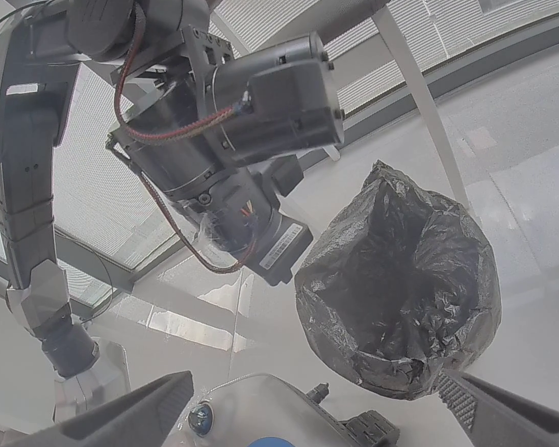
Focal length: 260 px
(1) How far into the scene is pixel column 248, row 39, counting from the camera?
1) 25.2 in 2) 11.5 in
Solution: 1) 25.2 in
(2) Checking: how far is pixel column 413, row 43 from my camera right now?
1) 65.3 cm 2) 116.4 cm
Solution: 1) 65.3 cm
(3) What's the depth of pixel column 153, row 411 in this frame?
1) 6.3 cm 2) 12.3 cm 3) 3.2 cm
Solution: 1) 6.3 cm
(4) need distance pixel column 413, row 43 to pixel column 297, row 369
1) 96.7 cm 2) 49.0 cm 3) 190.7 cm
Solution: 1) 96.7 cm
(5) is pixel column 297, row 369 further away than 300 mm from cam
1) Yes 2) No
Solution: 1) Yes
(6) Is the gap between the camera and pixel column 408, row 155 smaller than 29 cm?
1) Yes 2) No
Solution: 2) No
